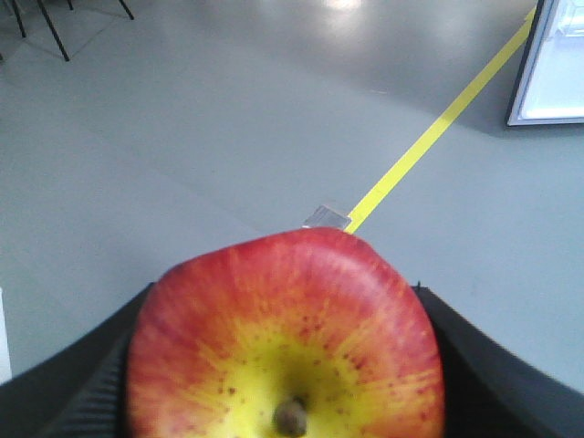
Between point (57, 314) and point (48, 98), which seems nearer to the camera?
point (57, 314)

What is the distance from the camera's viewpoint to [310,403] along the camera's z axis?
9.1 centimetres

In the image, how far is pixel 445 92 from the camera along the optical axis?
1.82 metres

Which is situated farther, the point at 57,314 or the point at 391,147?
the point at 391,147

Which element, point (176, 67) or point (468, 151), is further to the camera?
point (176, 67)

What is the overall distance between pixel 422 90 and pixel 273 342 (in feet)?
6.24

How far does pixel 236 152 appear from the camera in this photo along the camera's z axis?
1721mm

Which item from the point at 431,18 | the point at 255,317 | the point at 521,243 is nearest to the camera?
the point at 255,317

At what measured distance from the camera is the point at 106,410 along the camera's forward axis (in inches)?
3.09

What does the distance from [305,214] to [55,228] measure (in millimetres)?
862

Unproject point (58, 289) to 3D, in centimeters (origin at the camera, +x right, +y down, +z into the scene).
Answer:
(-71.2, 26.4, 138.3)

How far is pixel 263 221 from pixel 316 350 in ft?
4.56

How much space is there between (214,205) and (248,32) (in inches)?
47.56

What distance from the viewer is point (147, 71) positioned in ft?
7.22

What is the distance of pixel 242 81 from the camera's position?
6.727 ft

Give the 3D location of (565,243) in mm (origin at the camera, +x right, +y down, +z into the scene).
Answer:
(771, 114, 1289)

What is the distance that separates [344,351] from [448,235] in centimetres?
134.4

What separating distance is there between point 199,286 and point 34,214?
1.77 m

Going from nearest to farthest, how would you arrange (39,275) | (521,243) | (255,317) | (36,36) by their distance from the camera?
(255,317), (521,243), (39,275), (36,36)

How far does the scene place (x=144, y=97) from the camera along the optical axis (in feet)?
6.74

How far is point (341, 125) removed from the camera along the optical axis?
1762mm

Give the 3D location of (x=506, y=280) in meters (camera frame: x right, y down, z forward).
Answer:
(0.580, 0.210, 1.233)

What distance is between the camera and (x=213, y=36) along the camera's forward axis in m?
2.37
